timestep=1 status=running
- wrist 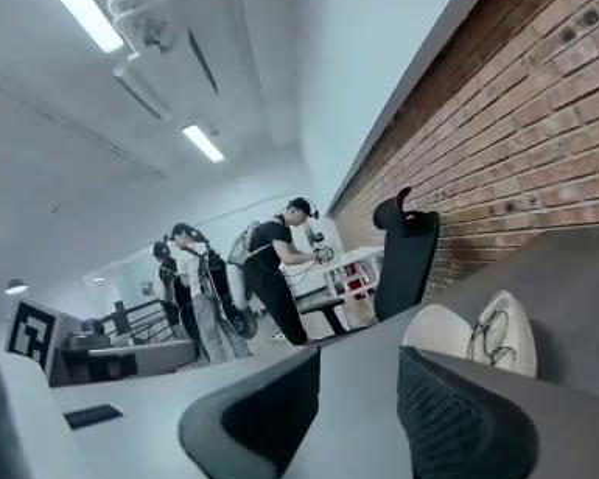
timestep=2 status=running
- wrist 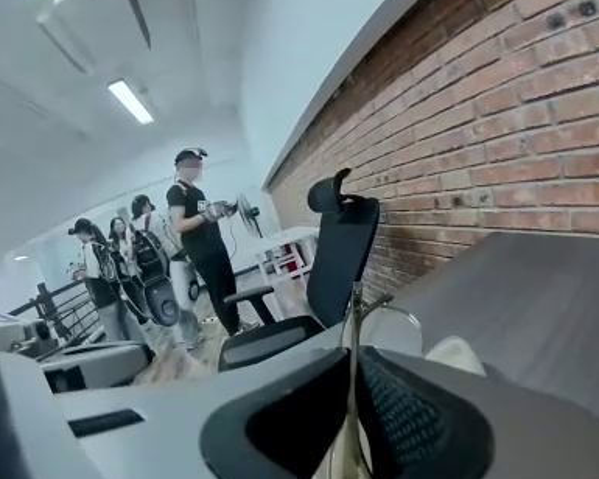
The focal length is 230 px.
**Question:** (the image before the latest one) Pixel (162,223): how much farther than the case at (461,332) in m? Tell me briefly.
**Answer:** Something like 4.61m.

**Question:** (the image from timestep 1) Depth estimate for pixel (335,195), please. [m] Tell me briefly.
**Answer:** Pixel (335,195) sits about 2.87m away.

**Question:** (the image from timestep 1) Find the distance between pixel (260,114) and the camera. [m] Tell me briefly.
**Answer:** 3.60m from the camera.

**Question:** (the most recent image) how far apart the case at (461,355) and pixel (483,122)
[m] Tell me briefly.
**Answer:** 0.58m

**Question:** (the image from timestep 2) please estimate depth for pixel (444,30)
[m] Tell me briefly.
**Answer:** It's roughly 0.41m from the lens.

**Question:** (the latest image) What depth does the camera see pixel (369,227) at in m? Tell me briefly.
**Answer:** Approximately 0.77m.

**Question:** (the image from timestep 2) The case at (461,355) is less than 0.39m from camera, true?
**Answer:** yep

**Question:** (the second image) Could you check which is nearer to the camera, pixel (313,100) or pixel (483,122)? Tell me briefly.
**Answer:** Pixel (483,122) is closest.

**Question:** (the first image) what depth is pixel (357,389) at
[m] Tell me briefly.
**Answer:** Roughly 0.28m from the viewpoint.

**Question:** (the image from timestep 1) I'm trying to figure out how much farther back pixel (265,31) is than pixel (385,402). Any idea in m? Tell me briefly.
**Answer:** 1.76m more distance.

